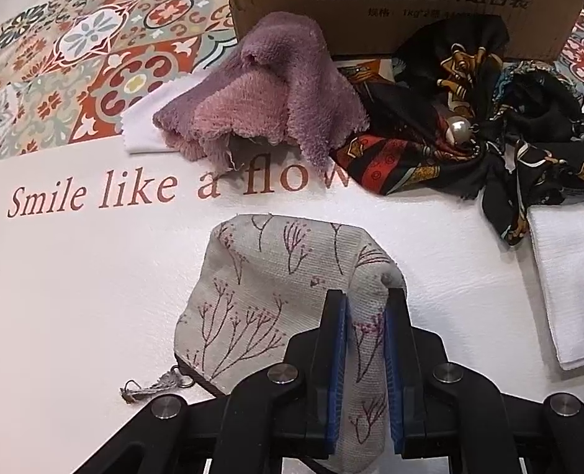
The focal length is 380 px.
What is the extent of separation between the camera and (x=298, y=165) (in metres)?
0.205

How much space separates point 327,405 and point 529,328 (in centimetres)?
12.8

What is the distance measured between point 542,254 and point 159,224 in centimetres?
19.4

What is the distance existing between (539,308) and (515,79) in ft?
0.391

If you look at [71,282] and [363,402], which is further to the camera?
[71,282]

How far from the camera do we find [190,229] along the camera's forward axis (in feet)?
0.649

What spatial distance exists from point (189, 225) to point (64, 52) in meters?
0.272

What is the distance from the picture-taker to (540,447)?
0.189 feet

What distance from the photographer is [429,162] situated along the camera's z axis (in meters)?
0.179

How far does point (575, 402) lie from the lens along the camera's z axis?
5.8 cm

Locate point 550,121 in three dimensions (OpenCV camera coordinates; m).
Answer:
(0.129, -0.058, 0.154)

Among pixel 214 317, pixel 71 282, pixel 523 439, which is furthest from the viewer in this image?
pixel 71 282

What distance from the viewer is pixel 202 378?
0.471ft

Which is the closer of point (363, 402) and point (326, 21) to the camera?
point (363, 402)

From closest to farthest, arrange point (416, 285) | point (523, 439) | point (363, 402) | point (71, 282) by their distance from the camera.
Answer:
point (523, 439), point (363, 402), point (416, 285), point (71, 282)

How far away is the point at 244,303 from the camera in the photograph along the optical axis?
0.142m

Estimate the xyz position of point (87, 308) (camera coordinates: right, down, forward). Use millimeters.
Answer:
(-114, 41, 187)

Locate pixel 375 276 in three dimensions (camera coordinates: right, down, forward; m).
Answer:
(0.027, 0.013, 0.121)

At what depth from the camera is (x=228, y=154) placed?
0.179 m

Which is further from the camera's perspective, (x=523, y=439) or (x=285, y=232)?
(x=285, y=232)

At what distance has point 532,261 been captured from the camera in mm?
163

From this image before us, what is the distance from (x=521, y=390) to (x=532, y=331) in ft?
0.096

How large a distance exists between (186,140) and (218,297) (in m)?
0.106
